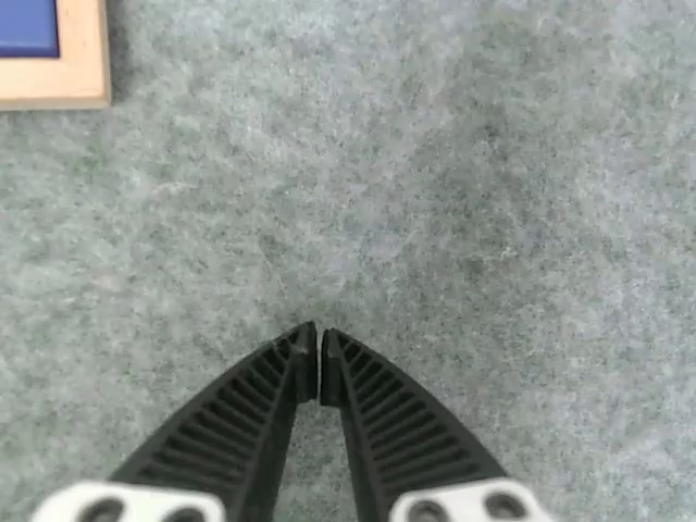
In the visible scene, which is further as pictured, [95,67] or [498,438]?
[498,438]

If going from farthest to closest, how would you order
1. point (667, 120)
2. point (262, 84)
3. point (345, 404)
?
1. point (667, 120)
2. point (262, 84)
3. point (345, 404)

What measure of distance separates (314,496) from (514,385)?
6.5 cm

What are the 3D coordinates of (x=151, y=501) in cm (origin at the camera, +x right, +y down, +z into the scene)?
(-2.9, 3.4, 6.9)

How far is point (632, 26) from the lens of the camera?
15.9 centimetres

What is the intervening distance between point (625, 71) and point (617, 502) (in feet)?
0.44

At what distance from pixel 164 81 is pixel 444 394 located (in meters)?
0.12

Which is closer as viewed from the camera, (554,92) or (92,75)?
(92,75)

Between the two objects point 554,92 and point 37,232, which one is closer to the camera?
point 37,232

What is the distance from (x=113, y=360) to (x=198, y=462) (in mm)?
55

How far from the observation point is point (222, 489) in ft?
0.25

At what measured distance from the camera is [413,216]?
142 mm

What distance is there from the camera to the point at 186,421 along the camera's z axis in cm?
8.9

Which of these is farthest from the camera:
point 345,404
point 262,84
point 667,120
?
point 667,120

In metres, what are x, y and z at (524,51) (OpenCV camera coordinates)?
(0.051, -0.064, 0.151)

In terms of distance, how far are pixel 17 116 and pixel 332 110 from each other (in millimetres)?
80

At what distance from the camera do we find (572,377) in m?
0.15

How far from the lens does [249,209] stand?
0.13m

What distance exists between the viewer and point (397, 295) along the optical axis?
139mm

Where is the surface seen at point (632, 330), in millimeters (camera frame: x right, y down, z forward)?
(85, 21, 152)

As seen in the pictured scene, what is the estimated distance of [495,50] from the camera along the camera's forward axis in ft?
0.49

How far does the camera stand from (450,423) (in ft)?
0.30

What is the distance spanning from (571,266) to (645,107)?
5.9cm
